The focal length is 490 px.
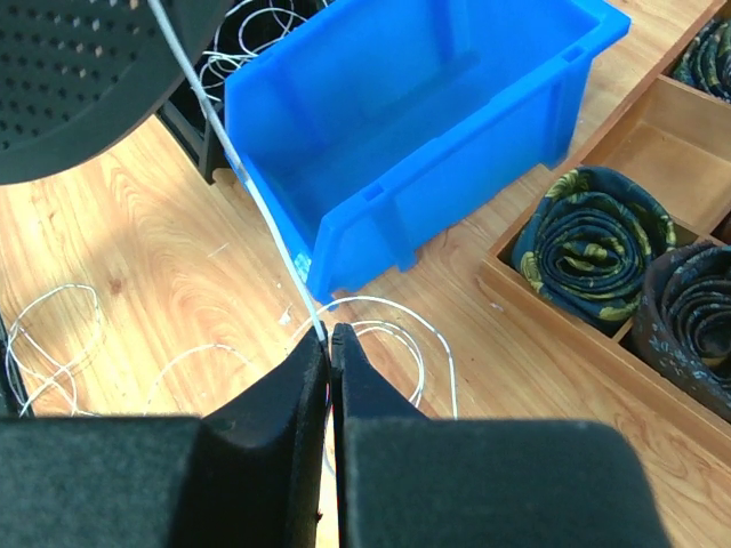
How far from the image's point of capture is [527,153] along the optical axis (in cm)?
34.9

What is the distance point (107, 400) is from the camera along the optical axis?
40.1 centimetres

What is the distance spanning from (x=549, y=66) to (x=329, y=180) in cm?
19.9

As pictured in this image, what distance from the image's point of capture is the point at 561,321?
0.293 m

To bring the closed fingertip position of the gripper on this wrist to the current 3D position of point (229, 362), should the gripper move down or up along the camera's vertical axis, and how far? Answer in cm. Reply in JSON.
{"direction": "down", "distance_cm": 5.1}

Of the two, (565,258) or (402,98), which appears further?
(402,98)

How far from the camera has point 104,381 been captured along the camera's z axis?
408 mm

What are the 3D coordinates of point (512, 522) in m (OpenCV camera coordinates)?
(0.009, 0.015, 0.030)

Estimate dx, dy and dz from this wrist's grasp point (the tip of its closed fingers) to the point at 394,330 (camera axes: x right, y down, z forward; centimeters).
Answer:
(3.1, 2.3, 21.2)

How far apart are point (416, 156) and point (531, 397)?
0.173m

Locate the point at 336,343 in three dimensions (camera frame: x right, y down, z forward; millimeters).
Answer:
(-8, 18, 127)

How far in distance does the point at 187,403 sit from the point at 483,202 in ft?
0.906

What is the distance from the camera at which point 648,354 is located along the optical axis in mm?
262

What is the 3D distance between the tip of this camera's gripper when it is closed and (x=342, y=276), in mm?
185

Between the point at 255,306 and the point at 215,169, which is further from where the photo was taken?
the point at 215,169

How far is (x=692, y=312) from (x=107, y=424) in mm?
322

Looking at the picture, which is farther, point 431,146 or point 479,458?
point 431,146

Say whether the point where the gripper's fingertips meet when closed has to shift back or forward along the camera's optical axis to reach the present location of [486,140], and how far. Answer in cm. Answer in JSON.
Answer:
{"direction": "forward", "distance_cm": 15.1}

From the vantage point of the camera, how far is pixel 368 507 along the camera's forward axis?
3.1 cm

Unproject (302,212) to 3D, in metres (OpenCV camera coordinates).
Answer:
(-0.053, -0.051, 0.411)

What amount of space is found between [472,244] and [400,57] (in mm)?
162

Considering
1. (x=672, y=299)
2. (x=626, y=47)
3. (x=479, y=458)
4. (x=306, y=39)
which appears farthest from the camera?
(x=626, y=47)

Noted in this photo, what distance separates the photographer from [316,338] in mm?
127

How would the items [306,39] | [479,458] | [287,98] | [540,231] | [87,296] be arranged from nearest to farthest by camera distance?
[479,458]
[540,231]
[306,39]
[287,98]
[87,296]

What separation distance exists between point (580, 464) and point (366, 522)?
0.014m

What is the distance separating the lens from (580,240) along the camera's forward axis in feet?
1.032

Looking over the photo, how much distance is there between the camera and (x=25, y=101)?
4.30 inches
